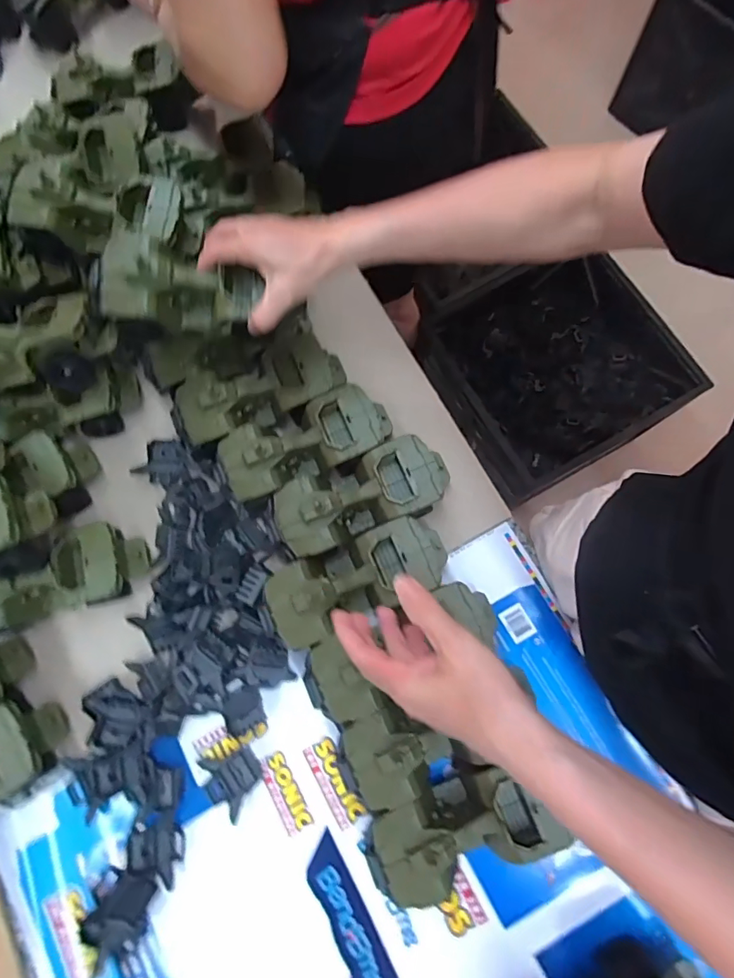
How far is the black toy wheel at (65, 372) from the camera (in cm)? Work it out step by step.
Endpoints: (40, 372), (97, 372)
Physical size ≈ 6.0 cm
Apparent size = 97 - 40 = 57 px
Focal length ≈ 480 px
Depth = focal length × physical size / apparent size = 480 × 6.0 / 57 = 50.5 cm
